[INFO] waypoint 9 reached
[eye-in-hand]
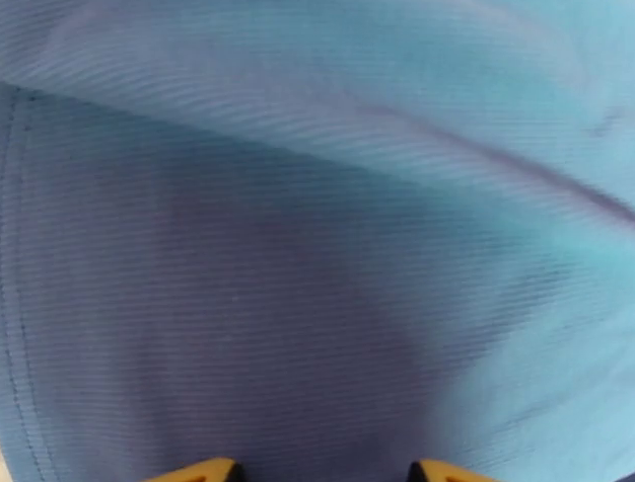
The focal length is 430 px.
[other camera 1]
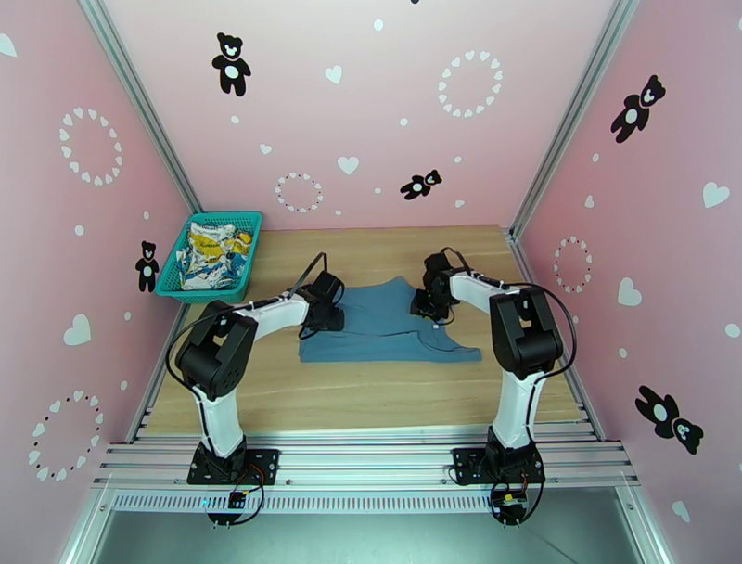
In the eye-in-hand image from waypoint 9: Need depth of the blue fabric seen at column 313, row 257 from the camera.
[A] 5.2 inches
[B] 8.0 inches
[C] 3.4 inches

C

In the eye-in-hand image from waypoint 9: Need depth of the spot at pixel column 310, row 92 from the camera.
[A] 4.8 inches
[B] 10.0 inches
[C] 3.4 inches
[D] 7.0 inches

C

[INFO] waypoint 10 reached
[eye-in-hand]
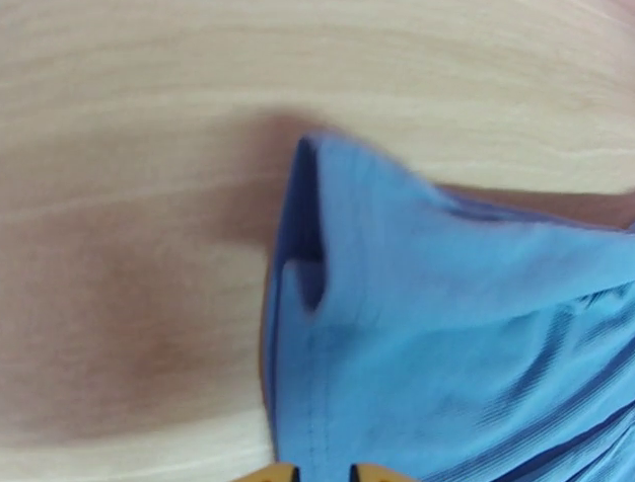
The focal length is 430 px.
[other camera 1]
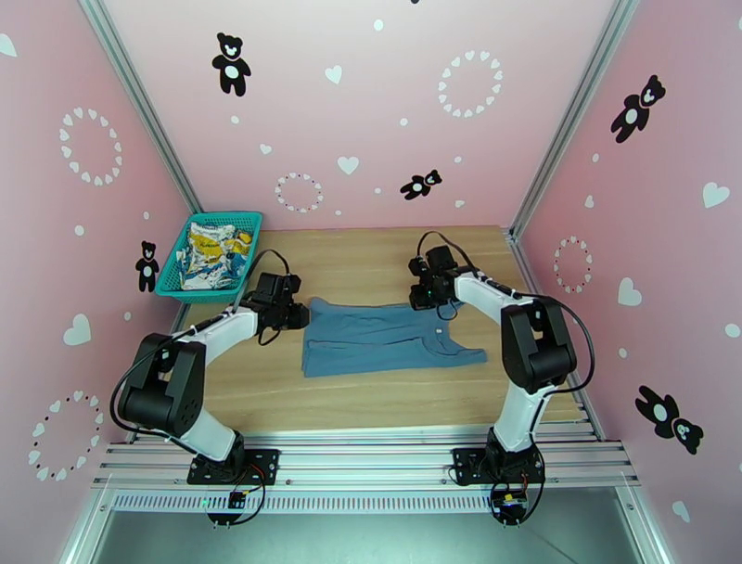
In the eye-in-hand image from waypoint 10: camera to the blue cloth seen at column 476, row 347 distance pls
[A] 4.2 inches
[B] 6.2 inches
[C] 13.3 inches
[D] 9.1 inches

B

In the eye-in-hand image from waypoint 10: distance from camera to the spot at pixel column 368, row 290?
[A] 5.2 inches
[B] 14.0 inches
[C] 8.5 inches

A

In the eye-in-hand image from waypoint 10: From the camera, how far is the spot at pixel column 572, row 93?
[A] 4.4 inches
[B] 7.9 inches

B

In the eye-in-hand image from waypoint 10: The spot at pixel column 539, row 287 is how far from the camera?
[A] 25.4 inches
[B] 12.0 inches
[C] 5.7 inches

C

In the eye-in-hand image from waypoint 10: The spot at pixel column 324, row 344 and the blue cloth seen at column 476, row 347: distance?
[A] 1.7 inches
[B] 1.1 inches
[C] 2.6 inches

C

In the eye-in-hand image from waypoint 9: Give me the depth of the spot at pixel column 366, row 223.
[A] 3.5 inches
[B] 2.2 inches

A

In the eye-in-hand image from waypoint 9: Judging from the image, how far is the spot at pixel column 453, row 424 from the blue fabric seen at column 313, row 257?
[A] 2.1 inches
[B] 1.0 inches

A

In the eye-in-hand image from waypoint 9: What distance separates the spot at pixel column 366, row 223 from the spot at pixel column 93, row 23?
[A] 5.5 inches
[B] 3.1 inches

B

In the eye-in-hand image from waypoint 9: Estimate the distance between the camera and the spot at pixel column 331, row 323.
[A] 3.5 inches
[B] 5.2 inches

A

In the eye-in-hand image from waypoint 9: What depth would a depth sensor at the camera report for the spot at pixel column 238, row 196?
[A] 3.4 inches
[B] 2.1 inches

A

